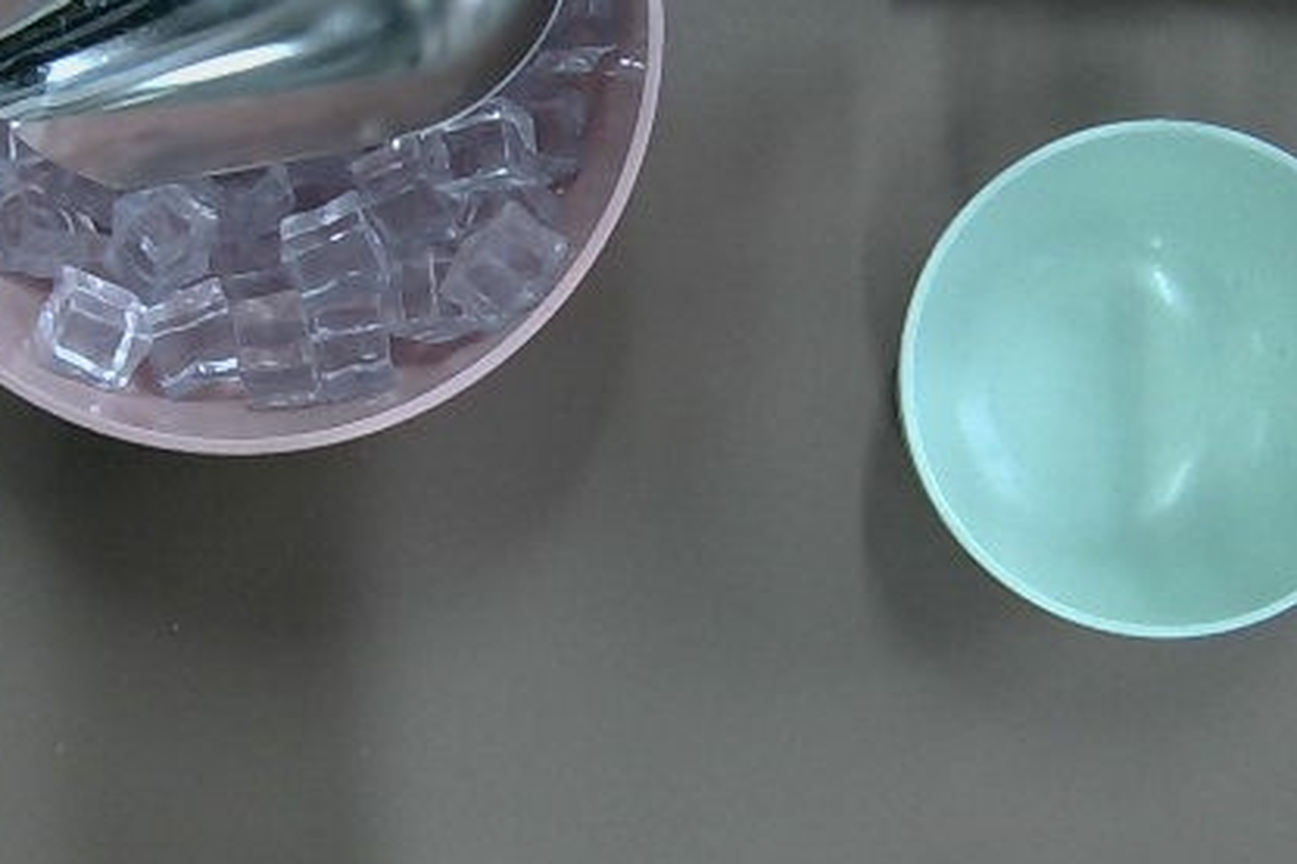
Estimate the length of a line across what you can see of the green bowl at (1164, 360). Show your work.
Real span ≈ 13.5 cm
Edge pixels: (1159, 123), (1159, 634)
Apparent span = 634 - 123 = 511 px
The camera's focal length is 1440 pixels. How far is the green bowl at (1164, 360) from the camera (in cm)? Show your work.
Depth = focal length * real span / apparent span = 1440 * 13.5 / 511 = 38.0 cm
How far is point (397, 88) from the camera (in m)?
0.338
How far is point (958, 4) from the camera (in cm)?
43.2
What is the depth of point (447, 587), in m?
0.428
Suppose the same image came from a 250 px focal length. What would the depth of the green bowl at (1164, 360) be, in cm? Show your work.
Depth = focal length * real span / apparent span = 250 * 13.5 / 511 = 6.6 cm
